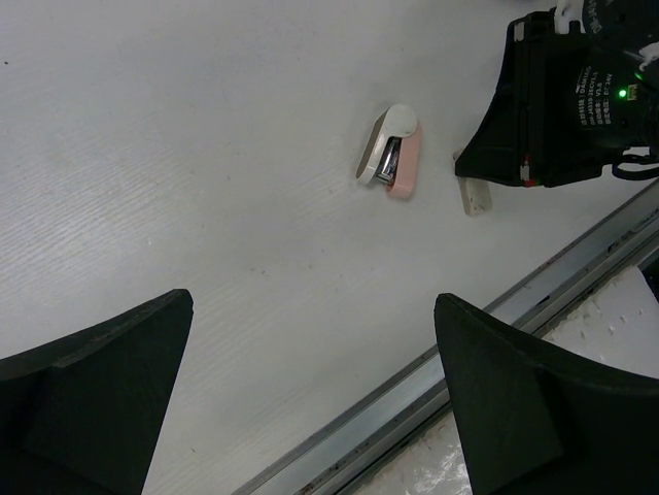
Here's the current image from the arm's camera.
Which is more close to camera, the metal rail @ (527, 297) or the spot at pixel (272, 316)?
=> The spot at pixel (272, 316).
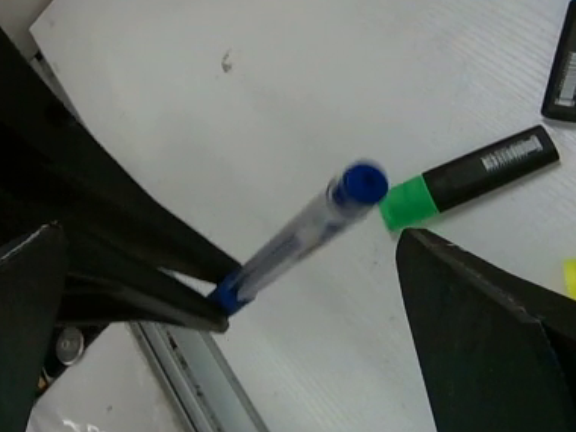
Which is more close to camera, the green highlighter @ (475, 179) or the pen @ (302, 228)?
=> The pen.
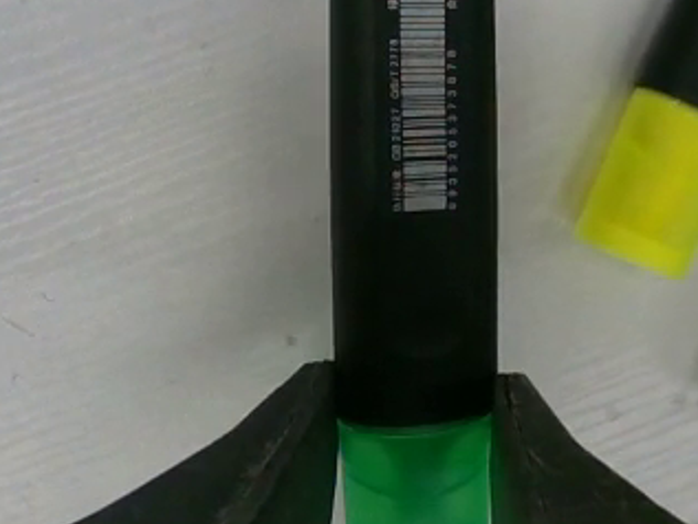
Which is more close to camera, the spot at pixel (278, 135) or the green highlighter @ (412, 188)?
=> The green highlighter @ (412, 188).
